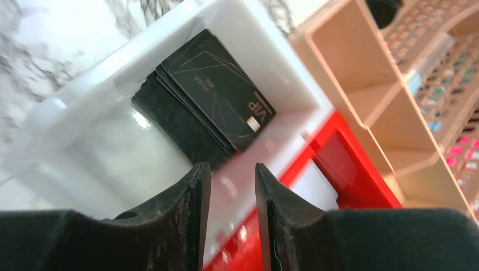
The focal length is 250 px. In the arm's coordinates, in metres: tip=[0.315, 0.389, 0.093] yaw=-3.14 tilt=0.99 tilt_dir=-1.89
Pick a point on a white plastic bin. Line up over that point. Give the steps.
White plastic bin: pixel (94, 157)
Where the gripper would land: (199, 162)
Gap right in the image ~ -0.080 m
Gap up in the image ~ 0.005 m
Image right, in the arm's axes = (cos(yaw), sin(yaw)) = (cos(-3.14), sin(-3.14)) = (-1.000, -0.002)
Image up, in the arm's axes = (-sin(yaw), cos(yaw)) = (0.002, -1.000)
Move = gap right * image right + gap up * image up = -0.080 * (-1.000, -0.002) + 0.005 * (0.002, -1.000) = (0.080, -0.005) m
New position = tip + move = (0.315, 0.389) + (0.080, -0.005) = (0.395, 0.384) m
Length of the move = sqrt(0.080**2 + (-0.005)**2) = 0.080 m
Lined up before moving (within 0.02 m)? 0.080 >= 0.02, so no
